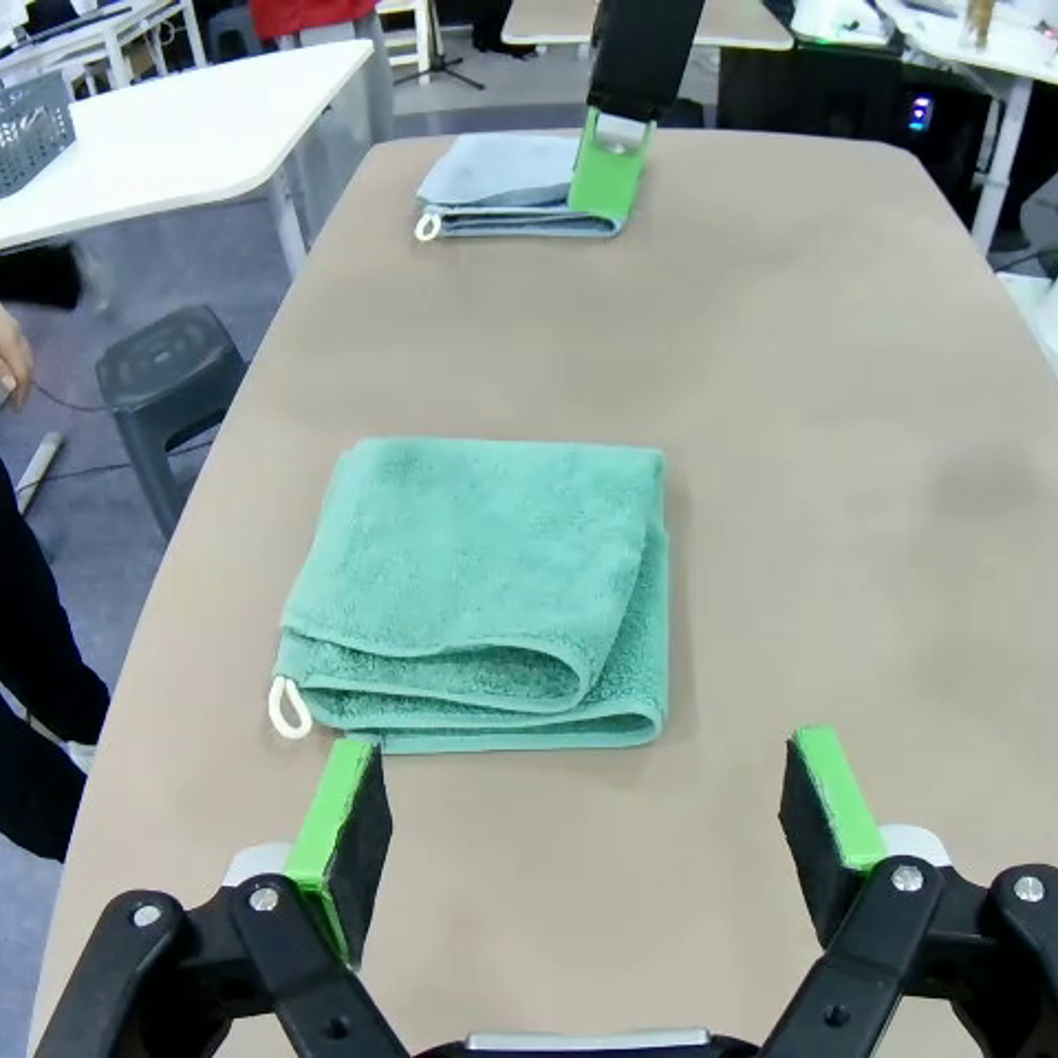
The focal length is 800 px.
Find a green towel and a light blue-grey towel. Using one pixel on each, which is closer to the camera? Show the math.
Green towel: pixel (481, 596), depth ≈ 39.1 cm
Light blue-grey towel: pixel (501, 181), depth ≈ 66.1 cm
Compare the depths: 39.1 < 66.1
Closer: green towel
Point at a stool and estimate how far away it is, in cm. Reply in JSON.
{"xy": [173, 375], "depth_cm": 129.4}
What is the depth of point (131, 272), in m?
2.358
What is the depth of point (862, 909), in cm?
9.0
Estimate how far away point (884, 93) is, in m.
1.544
